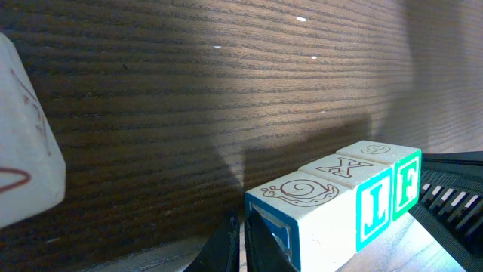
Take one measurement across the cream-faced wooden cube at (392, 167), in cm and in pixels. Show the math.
Actual size ≈ 3.6 cm
Endpoints: (370, 141), (417, 198)
Size in pixels = √((417 - 370)² + (198 - 141)²) = 74 px
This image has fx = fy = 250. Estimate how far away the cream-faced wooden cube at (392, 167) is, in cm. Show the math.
Distance from the camera = focal length · actual size / size in pixels = 250 · 3.6 / 74 = 12.2 cm
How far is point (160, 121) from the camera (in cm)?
7.7
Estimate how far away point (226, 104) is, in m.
0.089
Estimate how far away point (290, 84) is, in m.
0.106
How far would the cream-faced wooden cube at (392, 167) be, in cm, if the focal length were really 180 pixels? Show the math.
Distance from the camera = focal length · actual size / size in pixels = 180 · 3.6 / 74 = 8.8 cm
